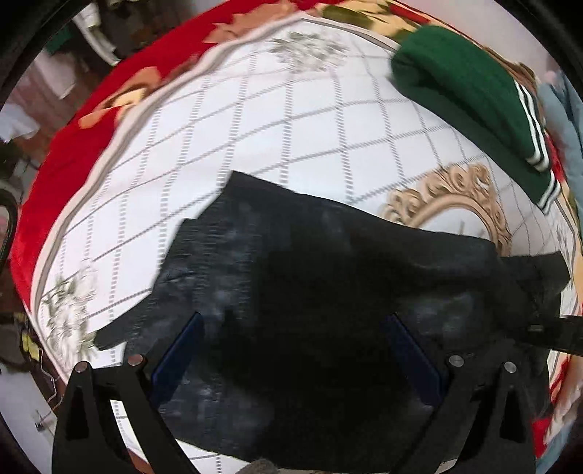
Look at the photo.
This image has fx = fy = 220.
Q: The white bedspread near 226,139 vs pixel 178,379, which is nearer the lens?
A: Pixel 178,379
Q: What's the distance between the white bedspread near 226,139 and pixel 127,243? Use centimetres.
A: Roughly 14.0 centimetres
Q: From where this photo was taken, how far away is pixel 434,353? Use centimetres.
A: Roughly 6.8 centimetres
